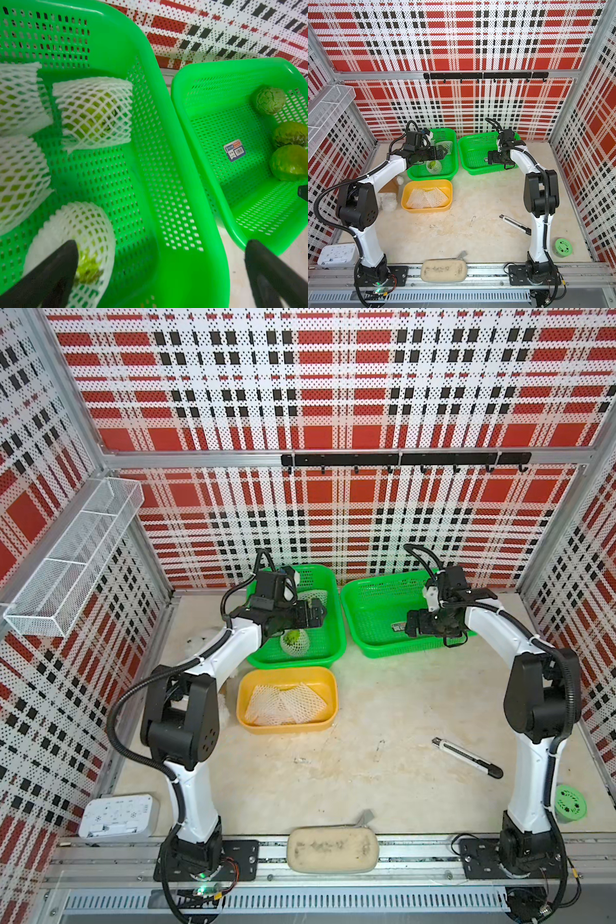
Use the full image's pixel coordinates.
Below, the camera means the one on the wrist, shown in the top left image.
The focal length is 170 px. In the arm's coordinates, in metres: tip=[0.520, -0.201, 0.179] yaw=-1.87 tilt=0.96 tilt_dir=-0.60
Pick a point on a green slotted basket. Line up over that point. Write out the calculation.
Green slotted basket: at (152, 159)
Going straight down, the gripper lands at: (113, 242)
Error right in the image ≈ 0.034 m
Error up in the image ≈ 0.097 m
Image right, in the arm's axes = (cos(yaw), sin(yaw)) = (cos(-1.87), sin(-1.87)) = (-0.295, -0.956)
Image up, in the arm's axes = (-sin(yaw), cos(yaw)) = (0.956, -0.295)
Move = error right × image right + error up × image up = 0.034 × (-0.295, -0.956) + 0.097 × (0.956, -0.295) = (0.083, -0.061) m
New position = tip + move = (0.520, -0.201) + (0.083, -0.061) = (0.603, -0.262) m
Length of the move = √(0.083² + (-0.061)²) = 0.103 m
Already lined up (within 0.02 m)? 0.103 ≥ 0.02, so no
